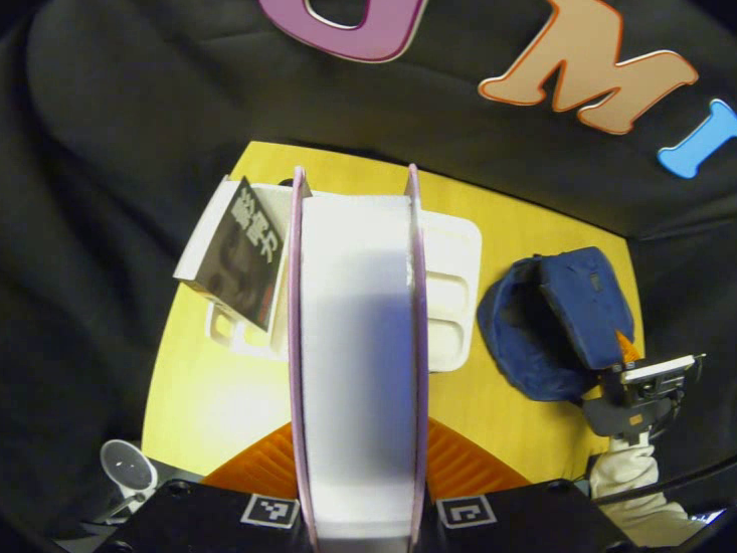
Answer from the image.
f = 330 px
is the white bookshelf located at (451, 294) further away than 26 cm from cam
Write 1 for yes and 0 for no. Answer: 1
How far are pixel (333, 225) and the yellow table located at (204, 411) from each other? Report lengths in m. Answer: 0.520 m
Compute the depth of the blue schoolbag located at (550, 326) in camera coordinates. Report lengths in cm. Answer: 56.0 cm
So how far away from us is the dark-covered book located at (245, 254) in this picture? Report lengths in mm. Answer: 398 mm
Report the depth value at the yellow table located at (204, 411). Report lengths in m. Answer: 0.447 m
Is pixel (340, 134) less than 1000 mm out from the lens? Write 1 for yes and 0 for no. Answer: 1
